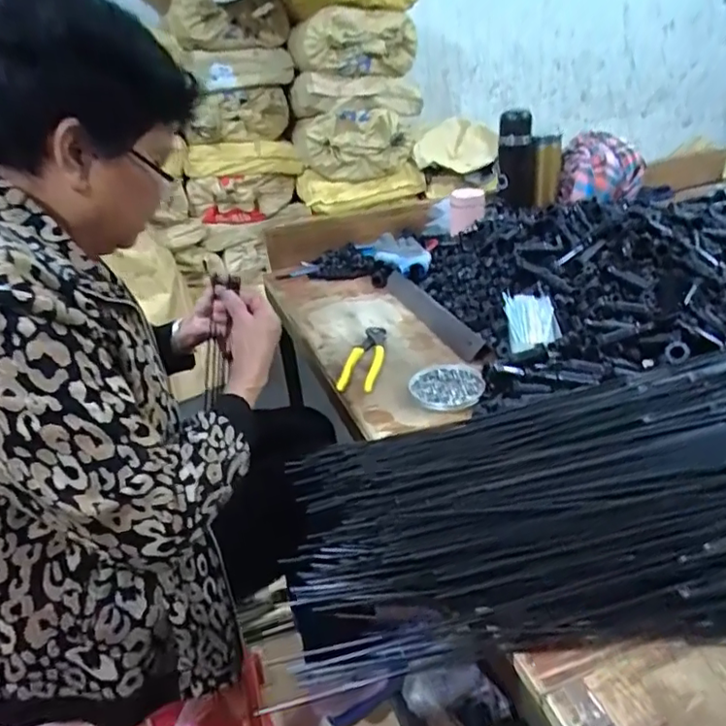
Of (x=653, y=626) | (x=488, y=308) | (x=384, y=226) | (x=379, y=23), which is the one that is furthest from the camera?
(x=379, y=23)

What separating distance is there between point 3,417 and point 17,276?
11.9cm

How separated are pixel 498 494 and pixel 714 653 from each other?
17.1 centimetres

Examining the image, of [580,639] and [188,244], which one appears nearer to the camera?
[580,639]

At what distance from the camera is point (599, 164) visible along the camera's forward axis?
115.4cm

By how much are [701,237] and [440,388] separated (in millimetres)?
434

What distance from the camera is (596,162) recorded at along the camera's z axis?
3.788 feet

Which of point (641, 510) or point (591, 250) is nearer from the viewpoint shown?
point (641, 510)

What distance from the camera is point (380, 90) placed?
6.547 feet

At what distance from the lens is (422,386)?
704 mm

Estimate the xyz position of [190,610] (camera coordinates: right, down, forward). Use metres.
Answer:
(-0.198, 0.284, 0.663)

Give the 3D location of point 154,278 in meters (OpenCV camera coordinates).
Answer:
(-0.697, -0.284, 1.929)

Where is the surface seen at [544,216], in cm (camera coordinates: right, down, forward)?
(29.3, -23.7, 93.3)

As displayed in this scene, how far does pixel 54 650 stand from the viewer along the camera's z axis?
602 millimetres

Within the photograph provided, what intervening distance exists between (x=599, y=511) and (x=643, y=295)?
39.0 cm

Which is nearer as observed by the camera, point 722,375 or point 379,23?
point 722,375

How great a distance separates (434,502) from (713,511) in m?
0.200

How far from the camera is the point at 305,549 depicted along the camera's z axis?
1.587 feet

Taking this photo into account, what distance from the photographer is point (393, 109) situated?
1.932 m

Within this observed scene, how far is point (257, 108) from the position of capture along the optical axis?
204.2 centimetres

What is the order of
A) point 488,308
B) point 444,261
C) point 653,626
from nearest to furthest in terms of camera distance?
point 653,626, point 488,308, point 444,261

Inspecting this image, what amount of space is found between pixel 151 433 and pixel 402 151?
1675mm

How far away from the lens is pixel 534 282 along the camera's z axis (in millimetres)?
830
